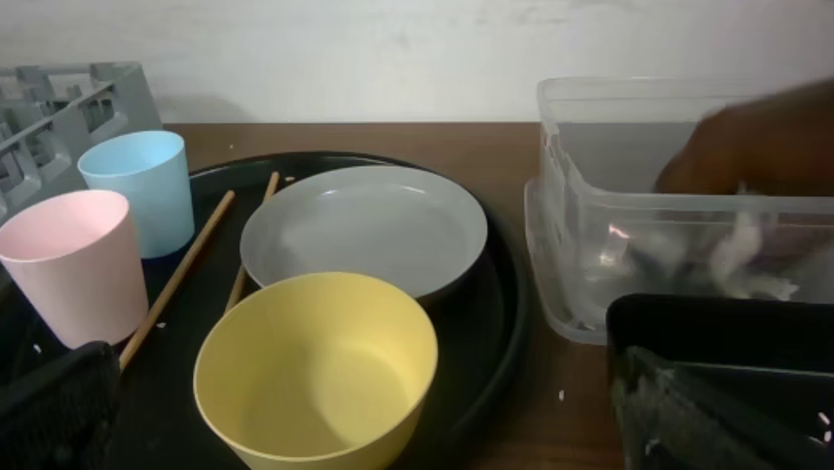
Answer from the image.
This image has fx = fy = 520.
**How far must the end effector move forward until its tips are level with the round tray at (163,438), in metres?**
0.121 m

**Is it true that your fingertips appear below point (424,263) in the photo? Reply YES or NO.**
YES

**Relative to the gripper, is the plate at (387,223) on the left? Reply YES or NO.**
NO

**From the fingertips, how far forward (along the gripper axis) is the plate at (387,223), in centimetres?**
31.1 cm

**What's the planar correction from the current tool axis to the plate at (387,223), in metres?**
right: 0.018 m, down: 0.142 m

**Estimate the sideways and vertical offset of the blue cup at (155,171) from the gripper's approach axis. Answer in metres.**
left: 0.150 m, down: 0.076 m

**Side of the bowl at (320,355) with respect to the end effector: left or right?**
left

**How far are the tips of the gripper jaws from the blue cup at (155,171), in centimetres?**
31.4 cm

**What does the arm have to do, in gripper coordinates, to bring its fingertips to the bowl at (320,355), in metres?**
left: 0.026 m, down: 0.149 m, forward: 0.163 m

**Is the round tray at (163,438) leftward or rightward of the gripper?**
left

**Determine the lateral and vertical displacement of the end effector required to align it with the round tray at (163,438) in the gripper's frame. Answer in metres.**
left: 0.107 m, down: 0.169 m

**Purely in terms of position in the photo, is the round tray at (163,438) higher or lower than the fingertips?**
lower

